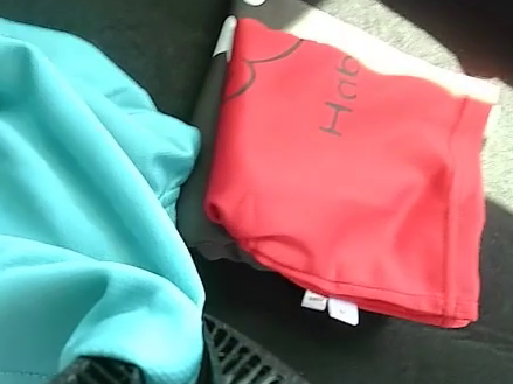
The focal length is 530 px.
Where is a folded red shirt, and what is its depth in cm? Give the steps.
Pixel: (359, 187)
Edges: (198, 106), (481, 230)
Span in the image = √((481 − 198)² + (230 − 106)²) = 309 px
Real span ≈ 16.8 cm
Depth = focal length × real span / span in the image = 530 × 16.8 / 309 = 28.8 cm
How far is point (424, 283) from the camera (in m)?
0.27
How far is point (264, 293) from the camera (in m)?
0.30
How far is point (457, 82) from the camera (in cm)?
31.2
